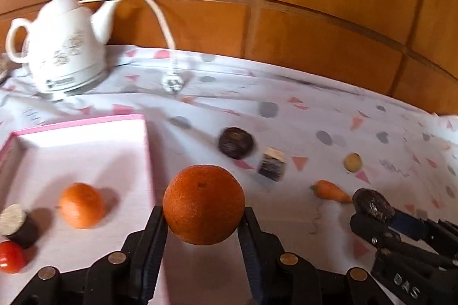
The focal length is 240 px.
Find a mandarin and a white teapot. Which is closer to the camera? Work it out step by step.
Mandarin: pixel (204, 198), depth ≈ 10.2 cm
White teapot: pixel (66, 40), depth ≈ 31.2 cm
Depths: 10.2 < 31.2
Closer: mandarin
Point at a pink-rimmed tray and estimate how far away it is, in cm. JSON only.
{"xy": [105, 153], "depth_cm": 26.4}
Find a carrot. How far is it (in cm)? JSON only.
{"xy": [325, 190], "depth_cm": 23.7}
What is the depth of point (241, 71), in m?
0.462
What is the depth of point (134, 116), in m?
0.276
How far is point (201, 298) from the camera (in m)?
0.156
